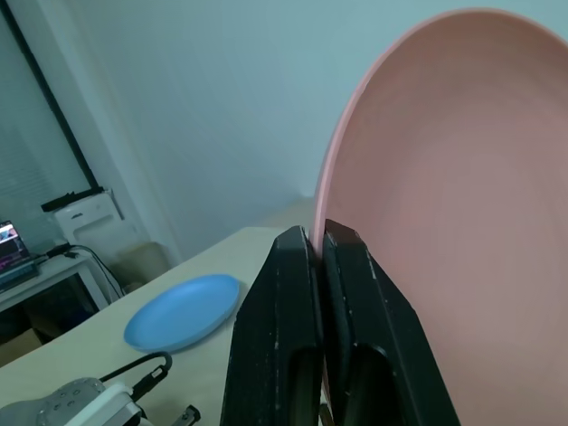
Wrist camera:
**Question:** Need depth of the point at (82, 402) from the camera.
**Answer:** approximately 28.4 cm

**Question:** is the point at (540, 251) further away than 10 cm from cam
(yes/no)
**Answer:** yes

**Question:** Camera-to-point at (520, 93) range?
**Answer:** approximately 15.0 cm

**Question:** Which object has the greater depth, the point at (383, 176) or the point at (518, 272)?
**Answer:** the point at (518, 272)

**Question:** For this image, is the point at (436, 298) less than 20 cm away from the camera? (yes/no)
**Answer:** yes

